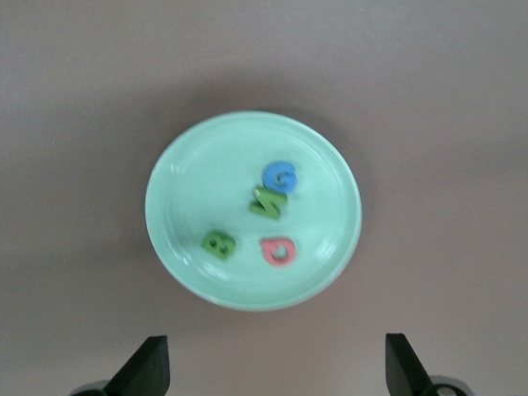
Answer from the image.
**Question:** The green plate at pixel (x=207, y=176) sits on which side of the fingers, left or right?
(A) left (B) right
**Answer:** (A) left

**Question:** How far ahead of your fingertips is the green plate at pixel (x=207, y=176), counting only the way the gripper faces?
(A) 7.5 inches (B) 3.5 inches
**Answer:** (A) 7.5 inches

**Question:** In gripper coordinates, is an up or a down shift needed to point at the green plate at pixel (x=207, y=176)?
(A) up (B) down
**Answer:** (A) up

